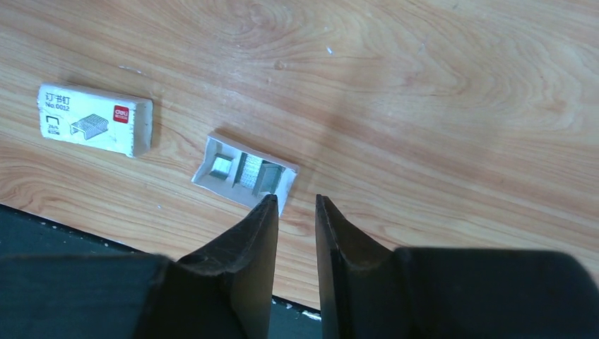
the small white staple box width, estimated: 3.1 cm
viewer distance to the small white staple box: 16.0 cm
